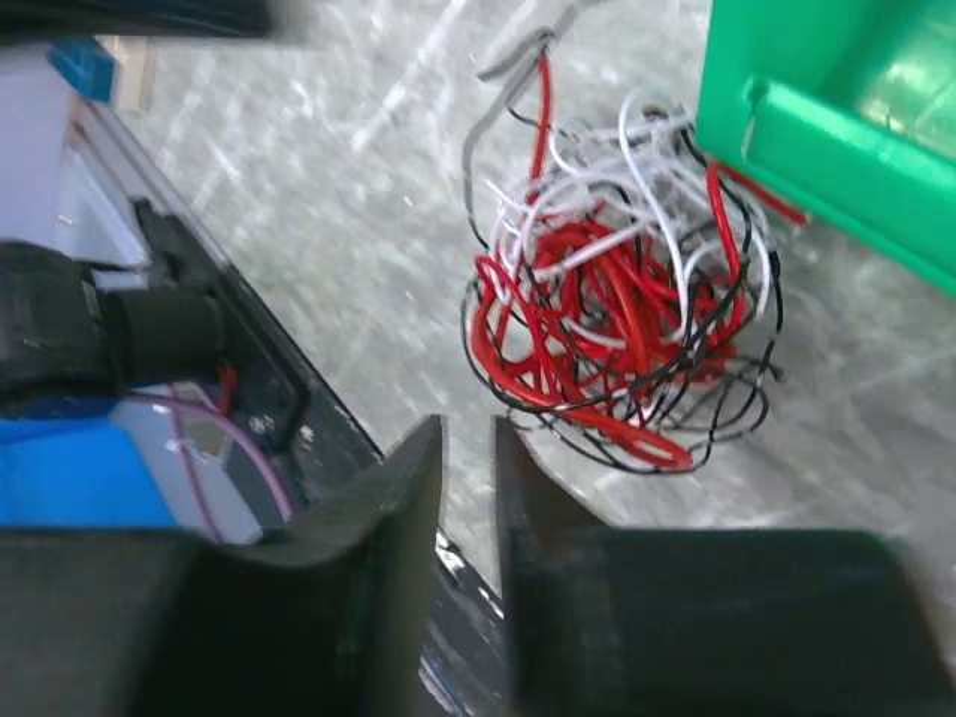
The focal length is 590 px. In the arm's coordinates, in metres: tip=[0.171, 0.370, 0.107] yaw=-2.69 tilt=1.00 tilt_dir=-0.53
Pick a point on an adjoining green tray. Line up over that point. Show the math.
Adjoining green tray: at (825, 60)
Where the gripper would land: (633, 387)
Gap right in the image: about 0.060 m
Gap up in the image: about 0.098 m
Image right, in the arm's axes = (cos(yaw), sin(yaw)) = (cos(-2.69), sin(-2.69)) = (-0.900, -0.436)
Image up, in the arm's axes = (-sin(yaw), cos(yaw)) = (0.436, -0.900)
Move = gap right * image right + gap up * image up = 0.060 * (-0.900, -0.436) + 0.098 * (0.436, -0.900) = (-0.011, -0.114) m
New position = tip + move = (0.171, 0.370) + (-0.011, -0.114) = (0.160, 0.256) m
Length of the move = sqrt((-0.011)^2 + (-0.114)^2) = 0.115 m
Lined up before the move (within 0.02 m)? 0.115 >= 0.02, so no
